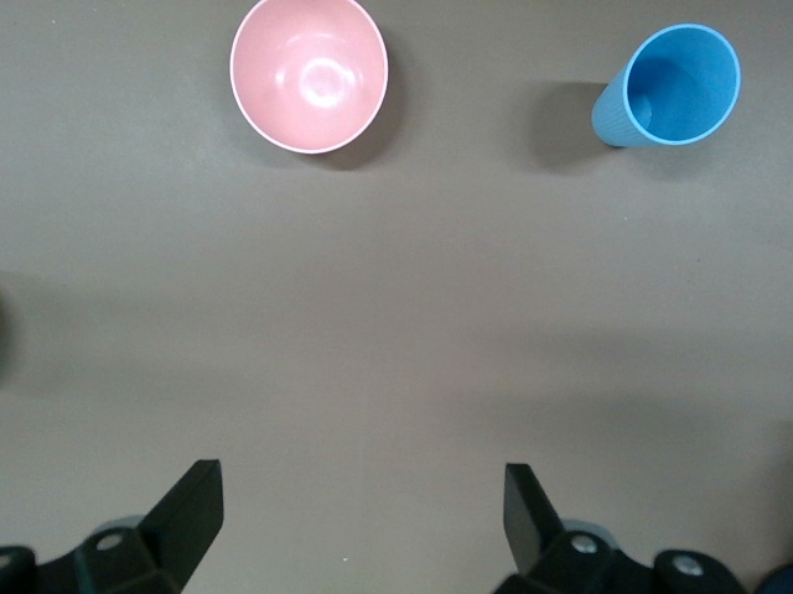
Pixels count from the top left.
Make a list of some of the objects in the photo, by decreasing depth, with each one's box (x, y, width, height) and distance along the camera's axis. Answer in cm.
pink bowl: [230, 0, 158, 153], 44.9 cm
blue plastic cup: [592, 24, 149, 123], 39.8 cm

